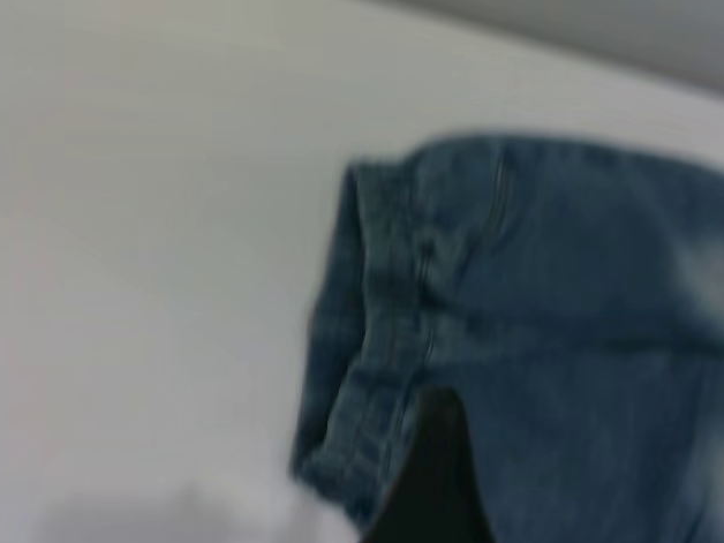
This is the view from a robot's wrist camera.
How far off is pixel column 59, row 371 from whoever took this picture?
It's about 41.5 cm away.
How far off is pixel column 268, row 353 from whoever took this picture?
It's about 45.0 cm away.
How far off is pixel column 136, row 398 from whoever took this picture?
It's about 41.9 cm away.
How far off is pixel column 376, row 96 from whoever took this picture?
It's about 55.7 cm away.
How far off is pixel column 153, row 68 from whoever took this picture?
It's about 51.6 cm away.
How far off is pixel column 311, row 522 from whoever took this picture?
It's about 41.5 cm away.
